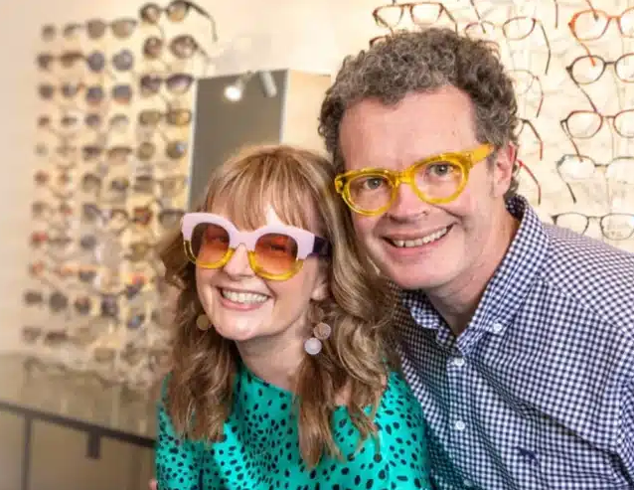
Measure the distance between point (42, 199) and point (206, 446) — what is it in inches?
90.8

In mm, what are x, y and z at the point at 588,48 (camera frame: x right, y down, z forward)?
(687, -497, 1988)

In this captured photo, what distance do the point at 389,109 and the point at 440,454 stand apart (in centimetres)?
59

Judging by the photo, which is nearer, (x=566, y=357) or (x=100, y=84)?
(x=566, y=357)

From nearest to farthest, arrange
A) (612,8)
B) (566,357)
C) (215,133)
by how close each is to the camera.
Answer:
(566,357), (612,8), (215,133)

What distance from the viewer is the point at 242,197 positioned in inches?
52.0

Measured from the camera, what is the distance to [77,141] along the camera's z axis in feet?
10.8

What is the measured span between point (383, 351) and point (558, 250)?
0.36 meters

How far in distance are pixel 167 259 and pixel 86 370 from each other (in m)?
1.73

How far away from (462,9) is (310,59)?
0.57 meters

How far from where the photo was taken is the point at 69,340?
10.5ft

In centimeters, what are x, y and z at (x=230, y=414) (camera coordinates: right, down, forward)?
(-16, 31, 145)

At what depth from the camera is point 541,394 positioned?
1.18 m

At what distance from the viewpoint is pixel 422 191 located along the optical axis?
1.18 meters

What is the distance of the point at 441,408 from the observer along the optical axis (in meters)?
1.33

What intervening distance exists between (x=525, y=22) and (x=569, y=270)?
1.07 m

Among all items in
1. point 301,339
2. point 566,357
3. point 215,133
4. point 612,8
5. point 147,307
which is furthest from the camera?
point 147,307

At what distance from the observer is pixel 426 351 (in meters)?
1.37

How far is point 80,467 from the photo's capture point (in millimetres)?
2788

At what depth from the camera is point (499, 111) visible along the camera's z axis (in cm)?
127

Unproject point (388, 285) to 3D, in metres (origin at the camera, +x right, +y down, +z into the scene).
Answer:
(0.13, 0.08, 1.48)

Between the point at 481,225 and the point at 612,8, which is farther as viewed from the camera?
the point at 612,8

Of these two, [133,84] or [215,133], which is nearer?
[215,133]
